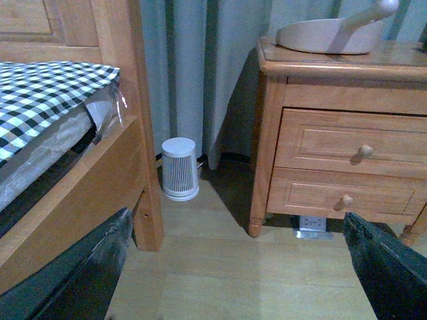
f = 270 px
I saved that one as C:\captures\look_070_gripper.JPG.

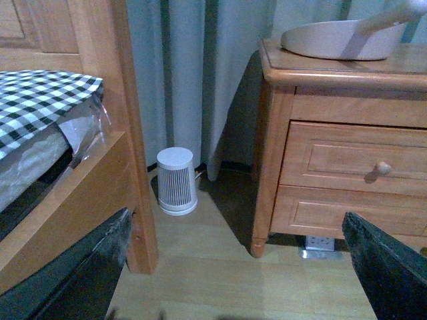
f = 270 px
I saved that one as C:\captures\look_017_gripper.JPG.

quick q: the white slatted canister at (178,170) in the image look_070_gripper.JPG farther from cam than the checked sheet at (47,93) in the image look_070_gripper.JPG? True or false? True
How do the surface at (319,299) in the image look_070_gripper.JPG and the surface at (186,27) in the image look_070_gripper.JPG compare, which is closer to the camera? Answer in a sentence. Of the surface at (319,299) in the image look_070_gripper.JPG and the surface at (186,27) in the image look_070_gripper.JPG, the one in front from the camera's view is the surface at (319,299) in the image look_070_gripper.JPG.
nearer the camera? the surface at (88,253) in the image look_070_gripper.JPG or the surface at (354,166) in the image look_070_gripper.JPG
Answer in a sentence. Between the surface at (88,253) in the image look_070_gripper.JPG and the surface at (354,166) in the image look_070_gripper.JPG, the lens is nearest to the surface at (88,253) in the image look_070_gripper.JPG.
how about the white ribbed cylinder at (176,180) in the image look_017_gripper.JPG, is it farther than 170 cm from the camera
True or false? False
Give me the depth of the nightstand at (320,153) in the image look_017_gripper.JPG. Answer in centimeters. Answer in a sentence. From the look of it, the nightstand at (320,153) in the image look_017_gripper.JPG is 49.1 cm from the camera.
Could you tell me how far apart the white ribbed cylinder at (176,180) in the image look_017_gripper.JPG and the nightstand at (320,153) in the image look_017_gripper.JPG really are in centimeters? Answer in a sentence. In the real scene, the white ribbed cylinder at (176,180) in the image look_017_gripper.JPG and the nightstand at (320,153) in the image look_017_gripper.JPG are separated by 45.5 cm, point to point.
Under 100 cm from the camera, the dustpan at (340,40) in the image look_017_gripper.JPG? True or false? True
